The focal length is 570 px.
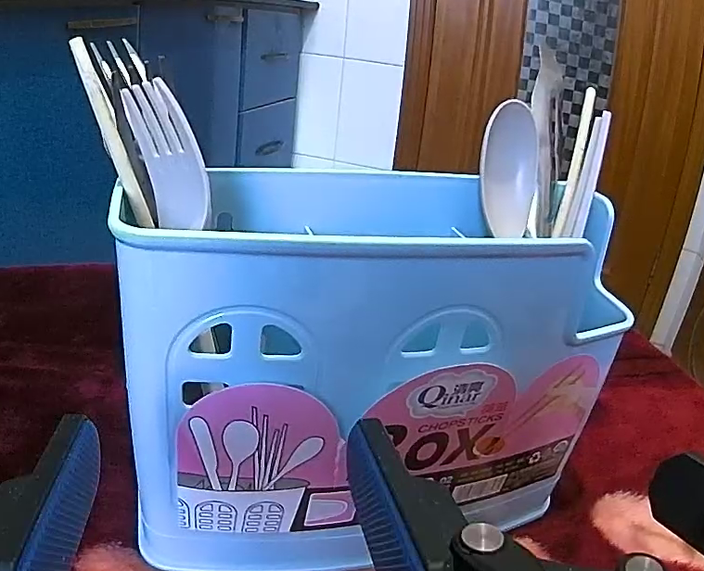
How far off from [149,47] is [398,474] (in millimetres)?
898

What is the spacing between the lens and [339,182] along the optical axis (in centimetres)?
20.7

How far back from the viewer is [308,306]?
0.494ft

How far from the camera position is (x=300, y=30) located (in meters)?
1.444

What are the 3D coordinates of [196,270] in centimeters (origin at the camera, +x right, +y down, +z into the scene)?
(-3.9, -0.4, 14.0)

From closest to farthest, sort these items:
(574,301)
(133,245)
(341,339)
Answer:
(133,245) → (341,339) → (574,301)

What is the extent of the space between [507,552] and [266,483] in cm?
11.6

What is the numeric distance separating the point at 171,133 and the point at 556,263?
0.127m

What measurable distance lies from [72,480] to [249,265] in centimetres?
7.0

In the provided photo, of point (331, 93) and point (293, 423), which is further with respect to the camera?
point (331, 93)

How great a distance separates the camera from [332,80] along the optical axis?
60.25 inches

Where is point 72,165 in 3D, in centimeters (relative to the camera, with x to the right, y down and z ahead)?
(-38.6, -17.2, 72.0)

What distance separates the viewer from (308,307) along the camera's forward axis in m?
0.151

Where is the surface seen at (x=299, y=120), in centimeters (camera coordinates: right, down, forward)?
(-14.2, -47.8, 160.0)

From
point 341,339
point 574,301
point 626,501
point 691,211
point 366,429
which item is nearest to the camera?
point 366,429

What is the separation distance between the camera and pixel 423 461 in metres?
0.192

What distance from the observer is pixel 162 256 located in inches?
5.37

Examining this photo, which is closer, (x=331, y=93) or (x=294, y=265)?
(x=294, y=265)

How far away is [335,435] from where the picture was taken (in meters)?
0.173

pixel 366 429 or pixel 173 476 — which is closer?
pixel 366 429

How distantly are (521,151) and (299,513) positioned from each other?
0.160 meters

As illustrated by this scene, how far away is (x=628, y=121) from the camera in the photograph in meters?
1.360

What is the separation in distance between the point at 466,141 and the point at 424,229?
136.3 cm
